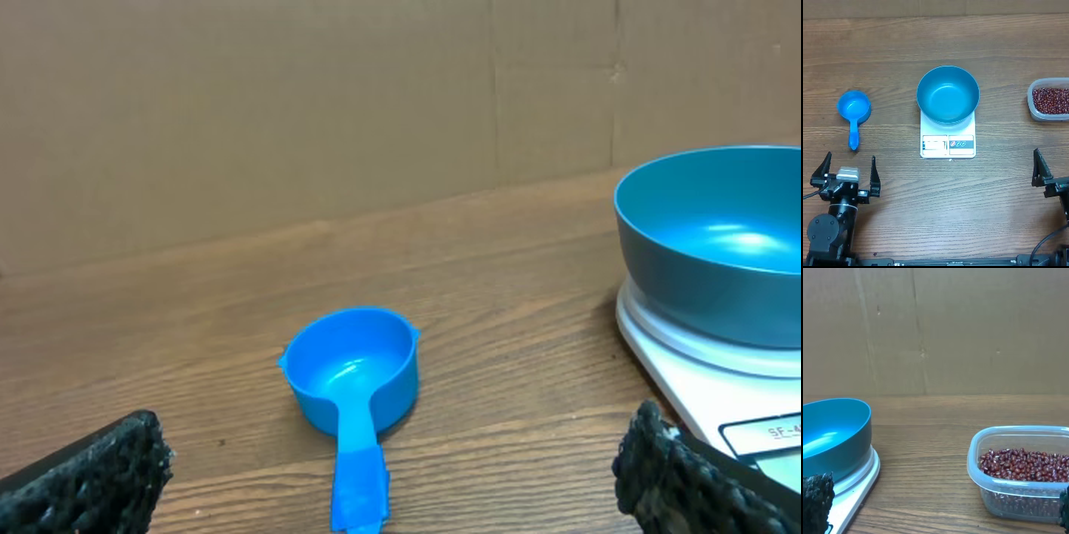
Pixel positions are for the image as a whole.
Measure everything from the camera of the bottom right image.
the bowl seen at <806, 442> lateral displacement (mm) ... left: 240
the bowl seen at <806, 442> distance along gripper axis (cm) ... 25.4
